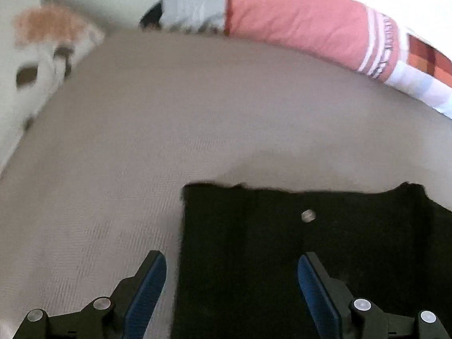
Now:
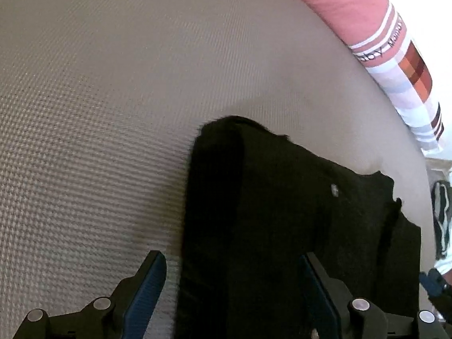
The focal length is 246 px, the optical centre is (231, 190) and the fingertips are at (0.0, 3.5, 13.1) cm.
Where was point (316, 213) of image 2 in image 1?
[287, 241]
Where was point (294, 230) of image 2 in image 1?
[265, 262]
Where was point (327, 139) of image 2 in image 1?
[348, 171]
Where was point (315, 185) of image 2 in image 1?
[288, 220]
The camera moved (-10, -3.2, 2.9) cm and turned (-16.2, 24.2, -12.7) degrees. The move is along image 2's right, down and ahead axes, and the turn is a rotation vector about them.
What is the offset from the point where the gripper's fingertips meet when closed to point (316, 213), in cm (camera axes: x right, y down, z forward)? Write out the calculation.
Same point in image 1: (287, 241)
Lens distortion: small
With the camera's turn undone = (287, 241) rotated by (16.2, -24.2, 12.7) degrees = (177, 169)
Disparity in x = 177 - 316 = -139 px
Pixels from centre = 177 - 231 = -54 px
Depth = (focal length × move right - pixels from centre × move ahead) / disparity = (246 × (-10) - (-54) × 2.9) / (-139) = (-2460 - (-156.6)) / (-139) = -2303.4 / (-139) = 16.6 cm
Right of the camera ≈ 6.0 cm
Down from the camera ≈ 1.6 cm
From the fingertips = (right, down, depth) - fingertips = (6.0, 1.6, 16.6) - (0.0, 3.5, 13.1) = (6.0, -1.9, 3.5) cm
Would closing now pinch that exact spot? no
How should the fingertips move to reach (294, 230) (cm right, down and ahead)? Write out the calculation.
Same point in image 1: (265, 262)
Lens distortion: small
With the camera's turn undone = (265, 262) rotated by (16.2, -24.2, 12.7) degrees = (151, 185)
Disparity in x = 151 - 294 = -143 px
Pixels from centre = 151 - 231 = -80 px
Depth = (focal length × move right - pixels from centre × move ahead) / disparity = (246 × (-10) - (-80) × 2.9) / (-143) = (-2460 - (-232)) / (-143) = -2228 / (-143) = 15.6 cm
Right of the camera ≈ 4.2 cm
Down from the camera ≈ 2.6 cm
From the fingertips = (right, down, depth) - fingertips = (4.2, 2.6, 15.6) - (0.0, 3.5, 13.1) = (4.2, -0.9, 2.5) cm
Would closing now pinch that exact spot? no
